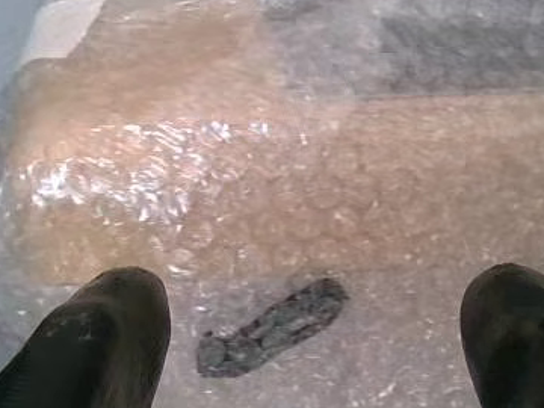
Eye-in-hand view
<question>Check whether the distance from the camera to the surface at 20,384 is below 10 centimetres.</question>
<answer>Yes</answer>
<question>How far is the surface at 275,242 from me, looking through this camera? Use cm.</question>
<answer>~18.6 centimetres</answer>
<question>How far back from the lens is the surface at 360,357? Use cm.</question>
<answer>~19.8 centimetres</answer>
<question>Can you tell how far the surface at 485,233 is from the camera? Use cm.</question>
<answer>~19.1 centimetres</answer>
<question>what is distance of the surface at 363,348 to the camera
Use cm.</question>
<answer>~19.7 centimetres</answer>
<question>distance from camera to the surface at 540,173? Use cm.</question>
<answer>~18.7 centimetres</answer>
